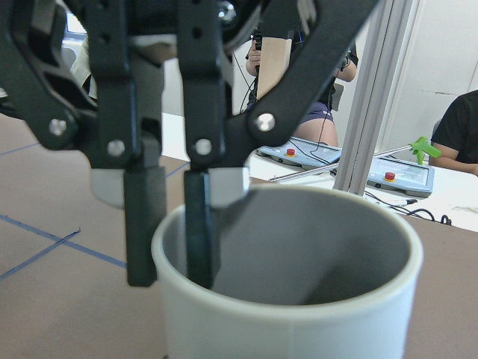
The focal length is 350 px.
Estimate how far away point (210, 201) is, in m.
0.109
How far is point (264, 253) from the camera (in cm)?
16.3
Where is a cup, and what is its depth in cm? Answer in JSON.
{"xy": [299, 321], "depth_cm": 8.2}
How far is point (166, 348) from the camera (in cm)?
38.8
